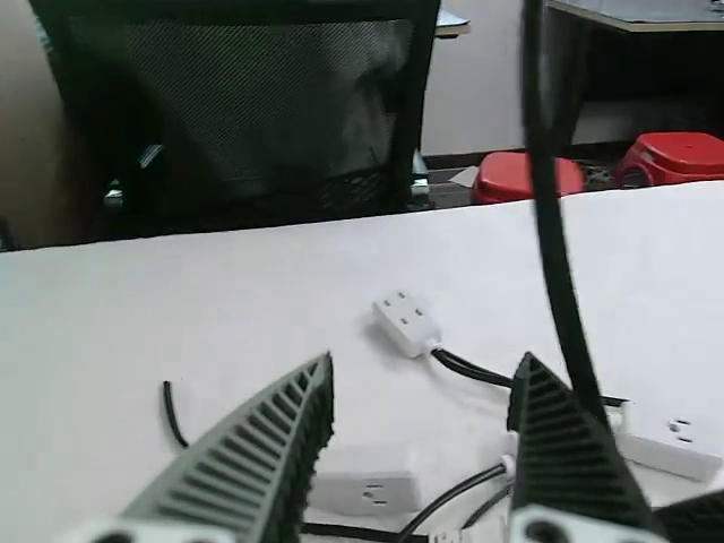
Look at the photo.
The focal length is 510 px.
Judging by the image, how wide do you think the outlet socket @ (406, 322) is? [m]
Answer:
0.031 m
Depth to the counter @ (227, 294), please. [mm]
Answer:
402 mm
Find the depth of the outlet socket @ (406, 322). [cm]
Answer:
34.1 cm
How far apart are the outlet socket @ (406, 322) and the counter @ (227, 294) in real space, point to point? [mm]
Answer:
149 mm
